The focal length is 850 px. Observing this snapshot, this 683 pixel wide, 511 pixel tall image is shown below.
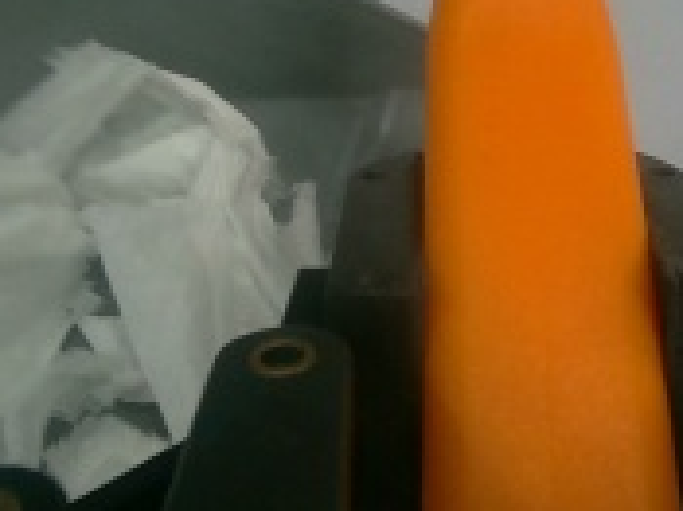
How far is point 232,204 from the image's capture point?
6.49 inches

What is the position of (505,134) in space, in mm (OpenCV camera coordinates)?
(18, -13, 91)

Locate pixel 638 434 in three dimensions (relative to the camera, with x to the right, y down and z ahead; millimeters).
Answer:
(26, 16, 74)

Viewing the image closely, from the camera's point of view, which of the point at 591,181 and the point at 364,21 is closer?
the point at 591,181

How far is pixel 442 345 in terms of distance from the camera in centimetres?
8.1

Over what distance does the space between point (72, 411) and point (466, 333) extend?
0.309 feet

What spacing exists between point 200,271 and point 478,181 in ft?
0.254

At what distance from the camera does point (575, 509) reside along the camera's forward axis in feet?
0.232

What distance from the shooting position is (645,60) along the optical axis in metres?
0.177

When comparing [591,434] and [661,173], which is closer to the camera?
[591,434]

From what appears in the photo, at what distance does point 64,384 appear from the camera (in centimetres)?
15.5

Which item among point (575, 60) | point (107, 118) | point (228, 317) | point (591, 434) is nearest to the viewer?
point (591, 434)

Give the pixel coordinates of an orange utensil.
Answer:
[540, 294]

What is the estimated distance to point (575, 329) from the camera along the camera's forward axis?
7.8 centimetres

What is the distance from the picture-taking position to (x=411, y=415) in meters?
0.080

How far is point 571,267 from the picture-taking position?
8.2cm
